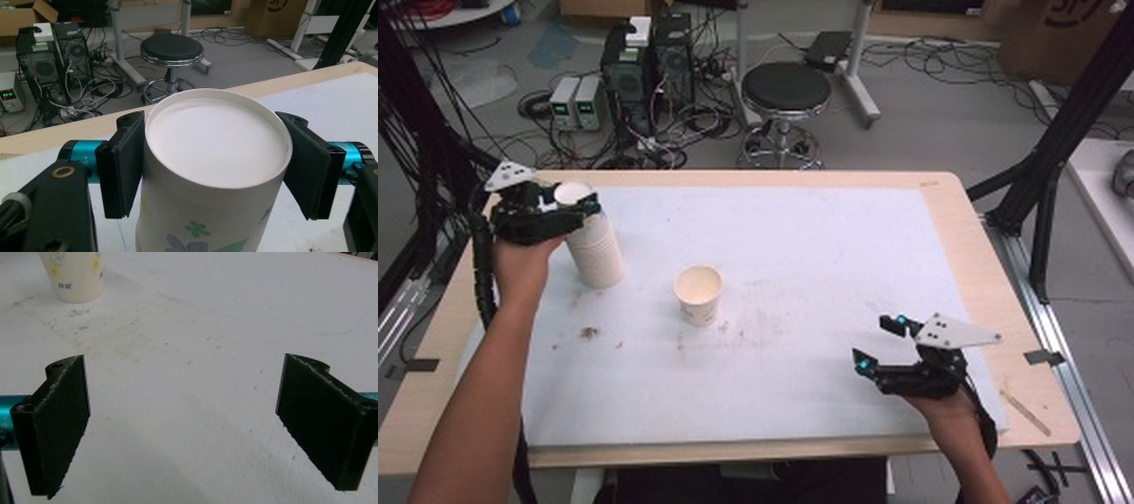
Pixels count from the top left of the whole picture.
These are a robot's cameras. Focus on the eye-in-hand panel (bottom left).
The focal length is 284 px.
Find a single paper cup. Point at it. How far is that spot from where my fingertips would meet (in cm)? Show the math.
Where the fingertips would meet: at (183, 404), depth ≈ 11.2 cm
Single paper cup: at (70, 264), depth ≈ 27.1 cm
Forward = object depth - fingertip depth = 27.1 - 11.2 = 15.9 cm
Right of the fingertips ≈ -9.6 cm
Down from the fingertips ≈ -12.6 cm
Distance = √(forward² + right² + down²) = √(15.9² + (-9.6)² + (-12.6)²) = 22.4 cm
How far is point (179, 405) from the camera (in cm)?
19.7
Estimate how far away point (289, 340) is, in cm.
24.6
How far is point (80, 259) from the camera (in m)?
0.270
